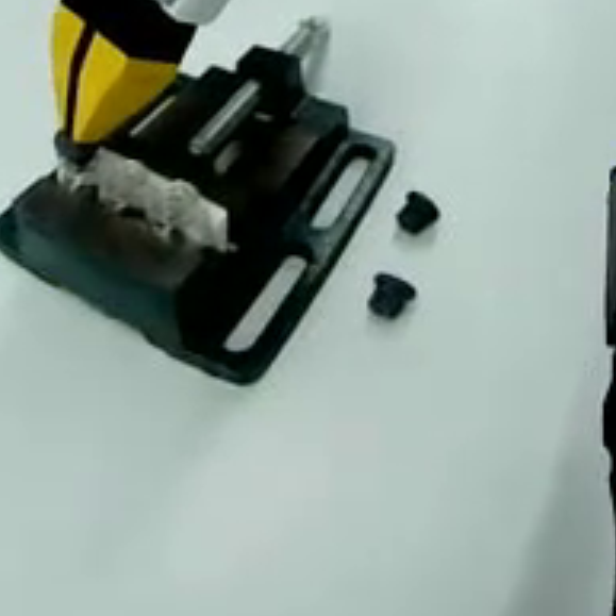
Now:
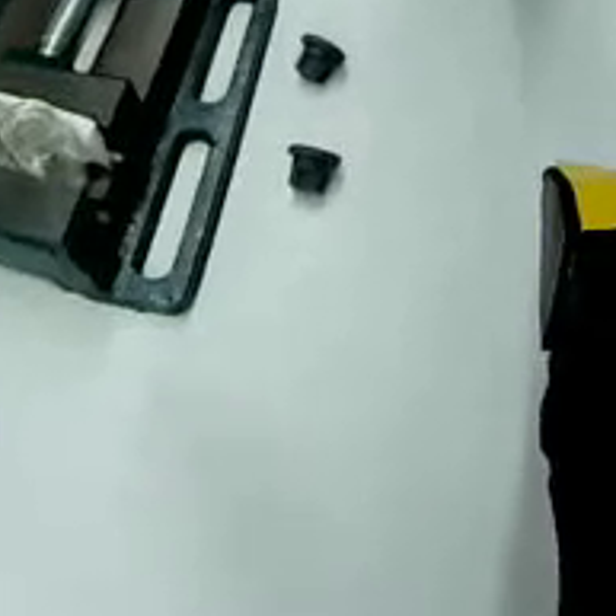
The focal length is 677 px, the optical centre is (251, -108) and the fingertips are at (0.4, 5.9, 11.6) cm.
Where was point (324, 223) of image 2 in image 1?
[397, 341]
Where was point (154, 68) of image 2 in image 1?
[278, 187]
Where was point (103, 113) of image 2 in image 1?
[233, 208]
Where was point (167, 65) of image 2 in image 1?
[289, 188]
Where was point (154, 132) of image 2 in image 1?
[268, 237]
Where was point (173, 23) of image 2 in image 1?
[302, 157]
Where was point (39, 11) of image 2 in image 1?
[192, 120]
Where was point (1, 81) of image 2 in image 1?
[153, 163]
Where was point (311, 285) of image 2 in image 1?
[369, 387]
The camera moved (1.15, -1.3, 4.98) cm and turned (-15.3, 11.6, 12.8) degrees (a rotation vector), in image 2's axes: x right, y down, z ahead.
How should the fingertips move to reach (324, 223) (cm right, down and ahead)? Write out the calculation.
Match in image 1: (397, 341)
Lens distortion: too large to triangulate
Depth ≈ 20.6 cm
Right of the camera ≈ 2.4 cm
Down from the camera ≈ 11.1 cm
Offset = (right, down, depth) − fingertips = (2.4, 11.1, 20.6) − (0.4, 5.9, 11.6) = (2.0, 5.2, 9.0) cm
Is that point where the fingertips would close? no
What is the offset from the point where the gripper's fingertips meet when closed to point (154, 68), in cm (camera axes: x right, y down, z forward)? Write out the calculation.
Match in image 1: (278, 187)
Lens distortion: too large to triangulate
Depth ≈ 23.6 cm
Right of the camera ≈ -3.5 cm
Down from the camera ≈ 6.3 cm
Offset = (right, down, depth) − fingertips = (-3.5, 6.3, 23.6) − (0.4, 5.9, 11.6) = (-3.9, 0.4, 12.0) cm
Is that point where the fingertips would close? no
